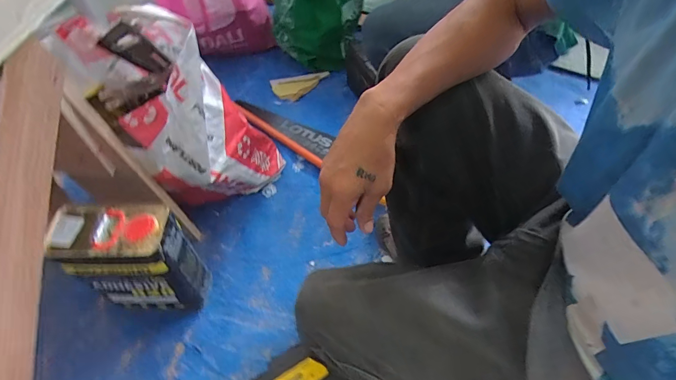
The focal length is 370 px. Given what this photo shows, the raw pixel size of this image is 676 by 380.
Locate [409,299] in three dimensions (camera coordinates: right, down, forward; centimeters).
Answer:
(8.4, 12.9, 43.4)

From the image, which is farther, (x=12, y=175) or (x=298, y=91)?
(x=298, y=91)

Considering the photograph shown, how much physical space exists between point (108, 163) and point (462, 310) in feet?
1.815

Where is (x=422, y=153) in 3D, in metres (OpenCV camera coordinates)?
(0.111, -0.049, 0.484)

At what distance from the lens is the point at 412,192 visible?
0.528 m

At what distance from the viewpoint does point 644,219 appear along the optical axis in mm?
221

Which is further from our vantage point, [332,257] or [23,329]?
[332,257]

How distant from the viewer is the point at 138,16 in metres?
0.608

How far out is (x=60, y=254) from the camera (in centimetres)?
51.7

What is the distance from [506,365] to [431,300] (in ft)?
0.314

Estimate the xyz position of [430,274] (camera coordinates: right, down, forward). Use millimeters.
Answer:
(111, 101, 441)

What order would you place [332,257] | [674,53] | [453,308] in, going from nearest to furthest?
[674,53]
[453,308]
[332,257]

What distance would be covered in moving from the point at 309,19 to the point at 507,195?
752 mm

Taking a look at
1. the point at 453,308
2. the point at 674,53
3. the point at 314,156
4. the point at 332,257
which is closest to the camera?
the point at 674,53

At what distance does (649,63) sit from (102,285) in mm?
719

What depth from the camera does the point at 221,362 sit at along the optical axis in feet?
2.128

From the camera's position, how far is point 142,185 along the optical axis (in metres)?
0.640

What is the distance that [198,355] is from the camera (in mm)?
654

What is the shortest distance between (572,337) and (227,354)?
1.776 feet

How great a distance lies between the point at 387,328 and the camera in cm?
43.3

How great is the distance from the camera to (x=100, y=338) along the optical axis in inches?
25.83

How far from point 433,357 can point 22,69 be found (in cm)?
55.4
